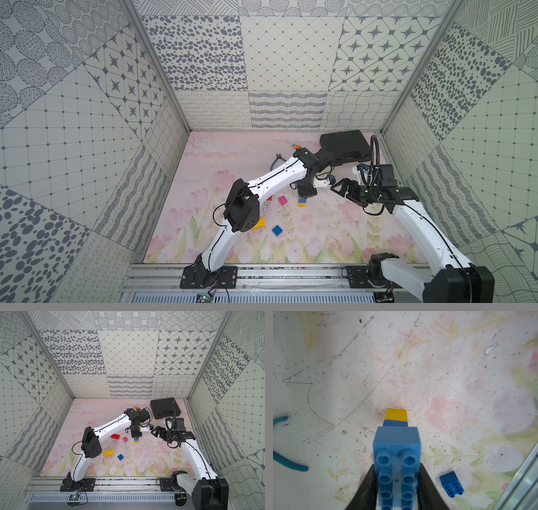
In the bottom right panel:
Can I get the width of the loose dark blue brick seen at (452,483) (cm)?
I'd put it at 3cm.
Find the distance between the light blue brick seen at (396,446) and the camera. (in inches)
Somewhere near 3in.
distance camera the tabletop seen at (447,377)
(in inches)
Estimated at 7in.
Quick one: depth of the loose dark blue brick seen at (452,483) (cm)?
It's roughly 21cm from the lens.
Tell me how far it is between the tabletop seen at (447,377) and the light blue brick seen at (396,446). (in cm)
About 14cm apart.
